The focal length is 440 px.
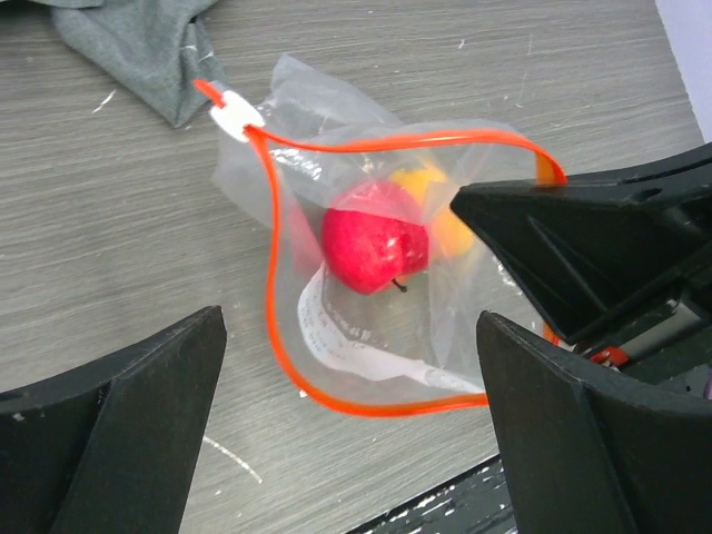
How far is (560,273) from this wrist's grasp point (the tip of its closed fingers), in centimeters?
9.1

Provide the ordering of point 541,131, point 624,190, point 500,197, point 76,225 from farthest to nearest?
point 541,131 > point 76,225 > point 500,197 > point 624,190

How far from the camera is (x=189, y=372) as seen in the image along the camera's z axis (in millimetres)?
115

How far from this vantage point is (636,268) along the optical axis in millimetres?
155

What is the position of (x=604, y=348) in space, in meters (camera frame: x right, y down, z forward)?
(0.091, 0.029, 0.159)

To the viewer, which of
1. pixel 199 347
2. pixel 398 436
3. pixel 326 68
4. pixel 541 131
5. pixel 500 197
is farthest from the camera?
pixel 541 131

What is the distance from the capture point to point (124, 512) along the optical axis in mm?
84

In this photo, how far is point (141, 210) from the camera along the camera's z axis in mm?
325

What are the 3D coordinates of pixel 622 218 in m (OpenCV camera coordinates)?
(0.092, -0.017, 0.150)

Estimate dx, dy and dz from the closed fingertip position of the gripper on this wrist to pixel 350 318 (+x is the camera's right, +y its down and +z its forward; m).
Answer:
(-0.002, 0.025, 0.215)

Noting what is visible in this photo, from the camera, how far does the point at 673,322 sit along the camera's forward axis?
13.9 centimetres

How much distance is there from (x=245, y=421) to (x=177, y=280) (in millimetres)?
117

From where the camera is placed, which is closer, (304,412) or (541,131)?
(304,412)

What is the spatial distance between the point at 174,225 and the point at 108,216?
45 mm

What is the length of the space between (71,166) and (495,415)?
1.087ft

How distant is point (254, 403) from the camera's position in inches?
13.02

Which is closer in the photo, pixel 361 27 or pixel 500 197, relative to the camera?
pixel 500 197

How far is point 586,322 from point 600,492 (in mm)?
113

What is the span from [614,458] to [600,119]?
534mm

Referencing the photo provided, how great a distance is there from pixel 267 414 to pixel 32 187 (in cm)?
23.4

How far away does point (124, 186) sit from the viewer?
0.323 meters

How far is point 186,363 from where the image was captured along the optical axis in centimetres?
11.3

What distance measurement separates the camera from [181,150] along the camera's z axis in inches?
13.44

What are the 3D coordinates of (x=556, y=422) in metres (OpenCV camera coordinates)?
(0.041, 0.032, 0.089)

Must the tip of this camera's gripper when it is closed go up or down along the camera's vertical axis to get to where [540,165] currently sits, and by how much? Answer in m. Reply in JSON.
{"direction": "up", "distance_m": 0.058}

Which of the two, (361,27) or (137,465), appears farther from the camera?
(361,27)

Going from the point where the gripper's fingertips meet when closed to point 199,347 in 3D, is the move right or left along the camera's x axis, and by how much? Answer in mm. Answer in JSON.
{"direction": "left", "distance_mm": 42}
